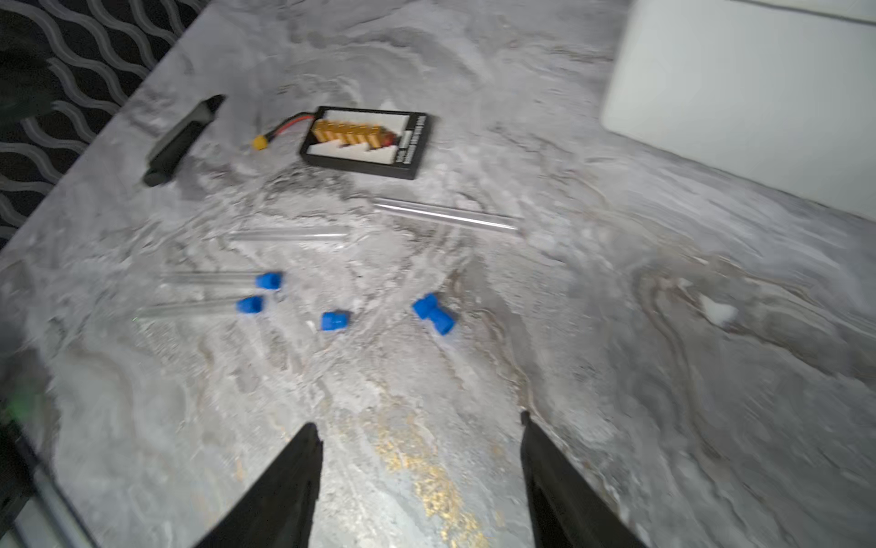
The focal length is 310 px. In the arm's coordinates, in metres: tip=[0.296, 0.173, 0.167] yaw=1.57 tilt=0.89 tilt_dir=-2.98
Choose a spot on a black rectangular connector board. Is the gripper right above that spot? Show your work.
Black rectangular connector board: at (357, 139)
Going straight down, the gripper lands at: (466, 424)
Gap right in the picture ≈ -0.105 m
Gap up in the picture ≈ 0.264 m
Picture right, in the arm's axes = (cos(yaw), sin(yaw)) = (cos(1.57), sin(1.57)) = (0.001, 1.000)
Picture up, in the arm's axes = (-sin(yaw), cos(yaw)) = (-1.000, 0.001)
Move = gap right · picture right + gap up · picture up = -0.105 · (0.001, 1.000) + 0.264 · (-1.000, 0.001) = (-0.264, -0.105) m
Goal = tip + move = (0.296, 0.173) + (-0.264, -0.105) = (0.032, 0.068) m
Distance to move = √((-0.264)² + (-0.105)²) = 0.284 m
Lined up (within 0.02 m)? 0.284 ≥ 0.02, so no
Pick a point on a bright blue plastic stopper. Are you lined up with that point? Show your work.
Bright blue plastic stopper: at (247, 305)
Going straight down, the gripper lands at: (466, 424)
Gap right in the picture ≈ -0.210 m
Gap up in the picture ≈ 0.096 m
Picture right, in the arm's axes = (cos(yaw), sin(yaw)) = (cos(1.57), sin(1.57)) = (0.001, 1.000)
Picture up, in the arm's axes = (-sin(yaw), cos(yaw)) = (-1.000, 0.001)
Move = gap right · picture right + gap up · picture up = -0.210 · (0.001, 1.000) + 0.096 · (-1.000, 0.001) = (-0.096, -0.210) m
Goal = tip + move = (0.296, 0.173) + (-0.096, -0.210) = (0.200, -0.037) m
Distance to move = √((-0.096)² + (-0.210)²) = 0.231 m
Lined up (within 0.02 m)? 0.231 ≥ 0.02, so no
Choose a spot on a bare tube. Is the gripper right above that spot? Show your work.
Bare tube: at (472, 219)
Going straight down, the gripper lands at: (466, 424)
Gap right in the picture ≈ 0.014 m
Gap up in the picture ≈ 0.165 m
Picture right, in the arm's axes = (cos(yaw), sin(yaw)) = (cos(1.57), sin(1.57)) = (0.001, 1.000)
Picture up, in the arm's axes = (-sin(yaw), cos(yaw)) = (-1.000, 0.001)
Move = gap right · picture right + gap up · picture up = 0.014 · (0.001, 1.000) + 0.165 · (-1.000, 0.001) = (-0.165, 0.014) m
Goal = tip + move = (0.296, 0.173) + (-0.165, 0.014) = (0.131, 0.187) m
Distance to move = √((-0.165)² + 0.014²) = 0.166 m
Lined up (within 0.02 m)? 0.166 ≥ 0.02, so no
